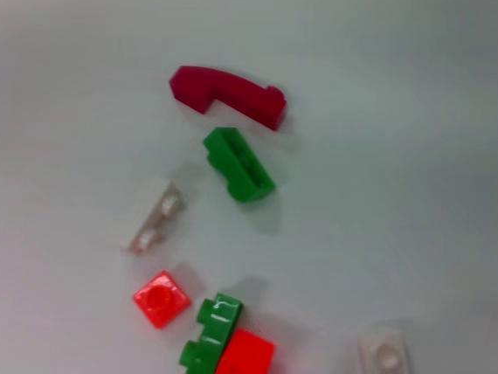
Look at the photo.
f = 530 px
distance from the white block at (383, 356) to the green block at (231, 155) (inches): 4
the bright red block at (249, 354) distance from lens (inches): 7
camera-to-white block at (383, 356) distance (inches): 8
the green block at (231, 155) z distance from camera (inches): 8
